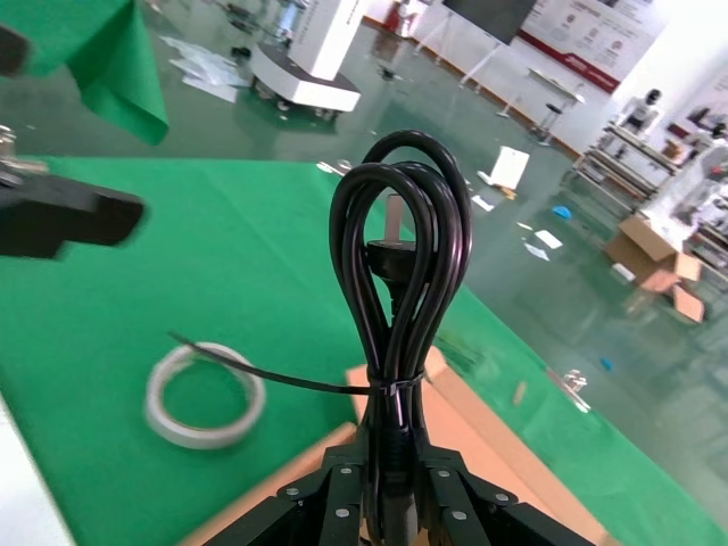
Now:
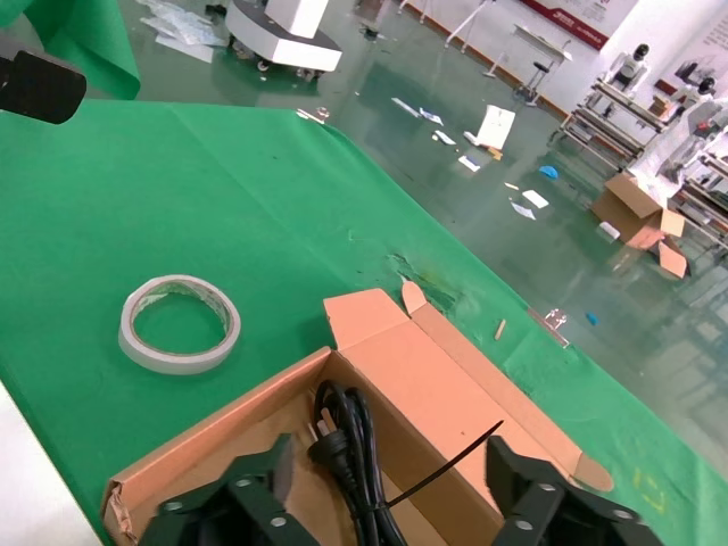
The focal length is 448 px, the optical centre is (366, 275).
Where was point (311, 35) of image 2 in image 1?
[331, 78]
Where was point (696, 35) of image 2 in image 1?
[708, 81]
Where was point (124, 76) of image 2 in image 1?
[153, 121]
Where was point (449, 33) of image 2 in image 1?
[464, 74]
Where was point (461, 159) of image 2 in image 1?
[474, 199]
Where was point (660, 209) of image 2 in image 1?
[674, 253]
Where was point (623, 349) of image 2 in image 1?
[639, 396]
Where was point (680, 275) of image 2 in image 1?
[697, 320]
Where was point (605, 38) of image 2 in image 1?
[617, 82]
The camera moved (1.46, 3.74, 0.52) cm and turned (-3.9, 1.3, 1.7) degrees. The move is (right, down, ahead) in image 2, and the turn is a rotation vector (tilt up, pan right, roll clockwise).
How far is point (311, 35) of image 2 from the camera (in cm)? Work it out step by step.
Match in image 1: (331, 78)
Lens distortion: small
Corrected for the turn = (331, 78) rotated by (3.9, -1.3, -1.7) degrees = (313, 41)
Disparity in y = 41 - 35 = 6 px, too small to triangulate
Depth ≈ 283.7 cm
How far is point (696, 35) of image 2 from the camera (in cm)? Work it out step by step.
Match in image 1: (708, 81)
Lens distortion: small
Corrected for the turn = (708, 81) rotated by (3.9, -1.3, -1.7) degrees = (697, 37)
Disparity in y = 37 - 35 = 2 px, too small to triangulate
Depth ≈ 594.5 cm
